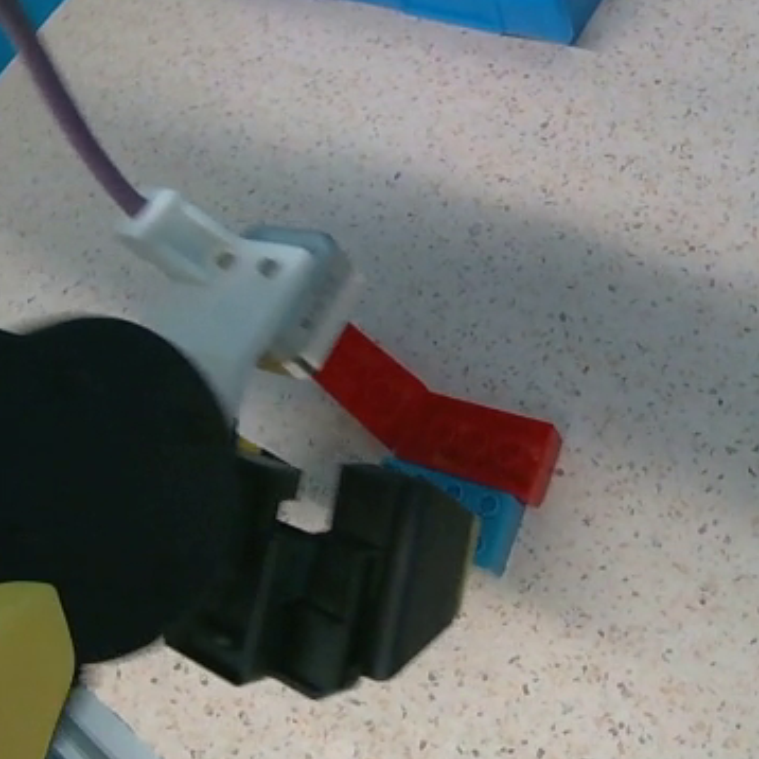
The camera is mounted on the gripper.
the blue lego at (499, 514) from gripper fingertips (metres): 0.246
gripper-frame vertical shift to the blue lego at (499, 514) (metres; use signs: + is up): -0.147
